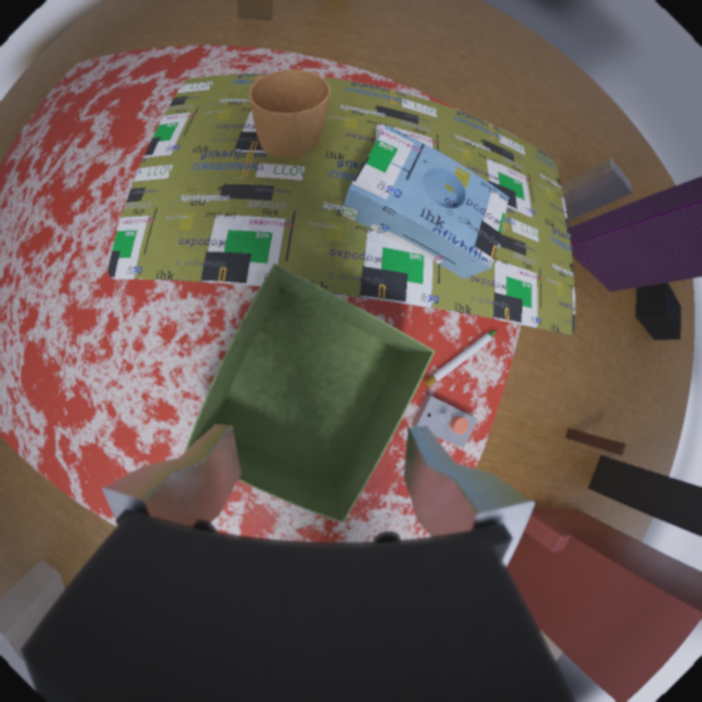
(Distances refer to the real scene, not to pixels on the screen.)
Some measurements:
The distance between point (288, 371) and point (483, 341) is 21.9 cm.
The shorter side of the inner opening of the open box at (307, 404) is 13.8 cm.
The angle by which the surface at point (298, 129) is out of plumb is 2°.
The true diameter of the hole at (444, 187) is 5.0 cm.
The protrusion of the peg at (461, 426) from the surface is 1.1 cm.
